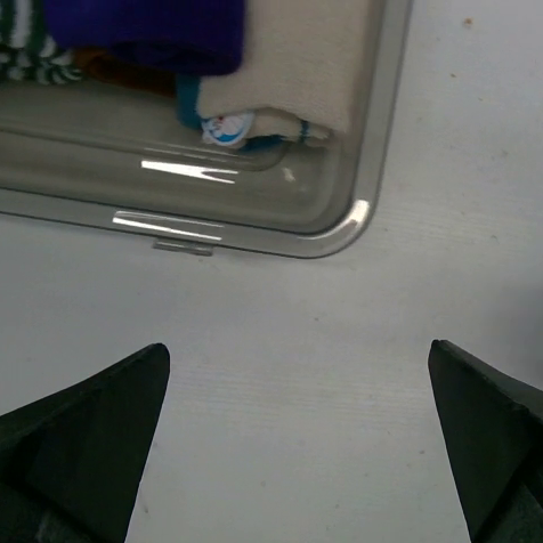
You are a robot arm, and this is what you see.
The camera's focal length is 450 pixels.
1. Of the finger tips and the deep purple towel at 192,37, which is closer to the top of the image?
the deep purple towel at 192,37
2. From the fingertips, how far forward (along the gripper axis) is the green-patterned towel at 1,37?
~18.7 cm
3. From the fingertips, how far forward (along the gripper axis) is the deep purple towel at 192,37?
~15.8 cm
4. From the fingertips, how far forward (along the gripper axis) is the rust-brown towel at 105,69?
~21.6 cm
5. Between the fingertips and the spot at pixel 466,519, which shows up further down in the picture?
the spot at pixel 466,519
